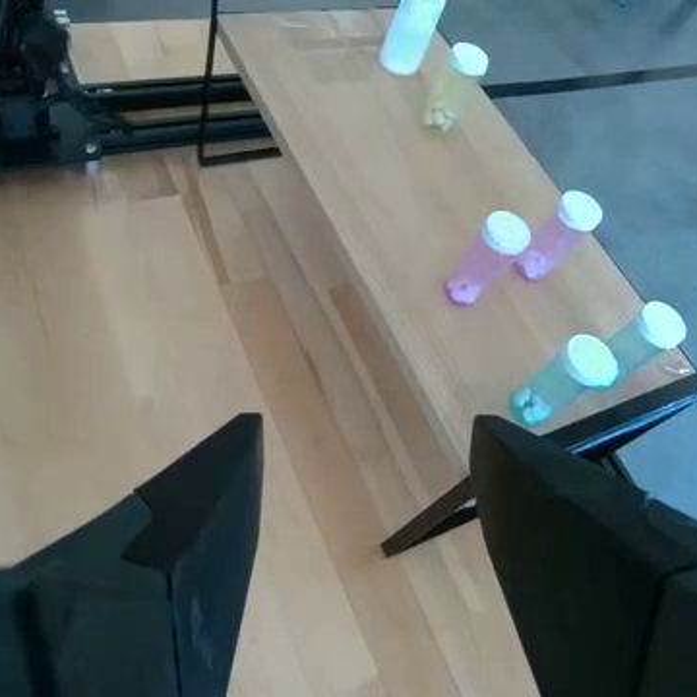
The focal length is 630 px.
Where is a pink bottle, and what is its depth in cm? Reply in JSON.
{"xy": [502, 242], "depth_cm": 34.8}
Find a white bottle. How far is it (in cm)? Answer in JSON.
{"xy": [403, 31], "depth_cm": 47.8}
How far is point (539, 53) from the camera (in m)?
2.530
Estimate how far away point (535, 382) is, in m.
0.357
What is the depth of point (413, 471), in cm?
49.1
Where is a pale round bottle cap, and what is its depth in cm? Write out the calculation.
Pixel: (591, 368)
Edges: (590, 335), (590, 386)
Size in pixels = 386 - 335 = 51 px
Actual size ≈ 2.7 cm
Depth = focal length × actual size / size in pixels = 630 × 2.7 / 51 = 33.4 cm
